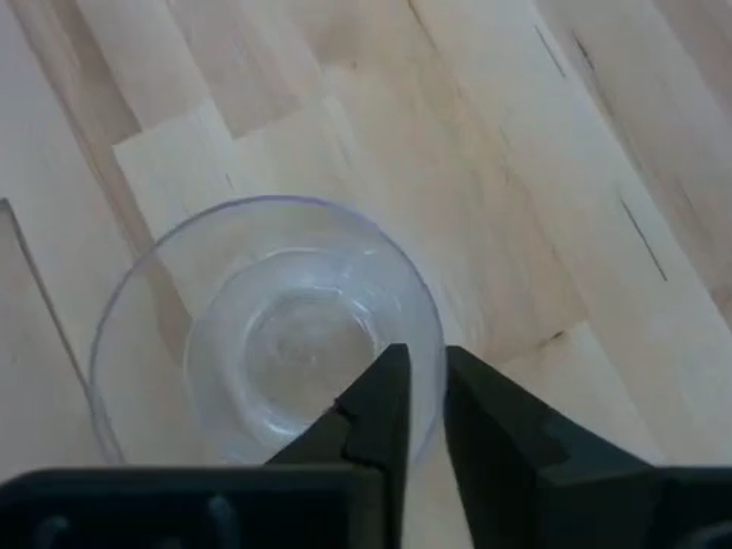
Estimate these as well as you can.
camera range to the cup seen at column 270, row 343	18.0 cm
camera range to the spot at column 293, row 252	18.4 cm
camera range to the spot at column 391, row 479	6.0 cm
